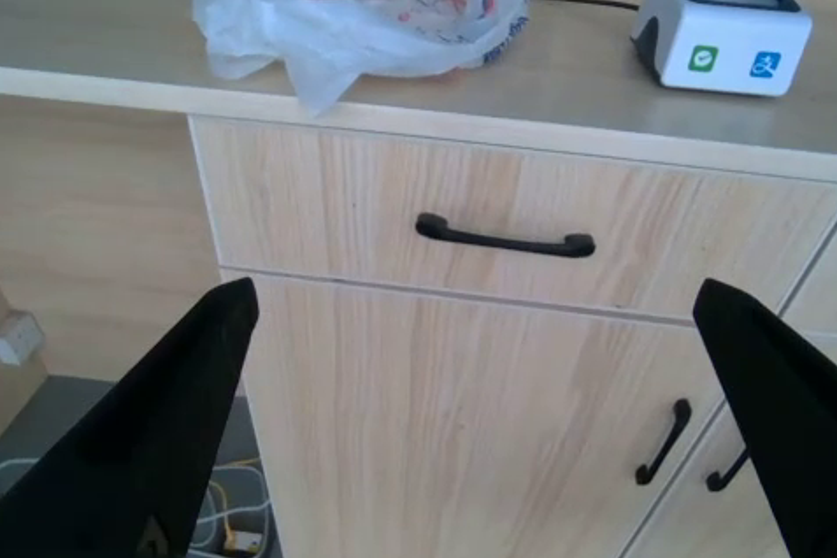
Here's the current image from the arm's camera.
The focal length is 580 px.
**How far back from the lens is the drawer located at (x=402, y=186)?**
roughly 39.2 cm

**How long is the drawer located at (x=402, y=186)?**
roughly 42.7 cm

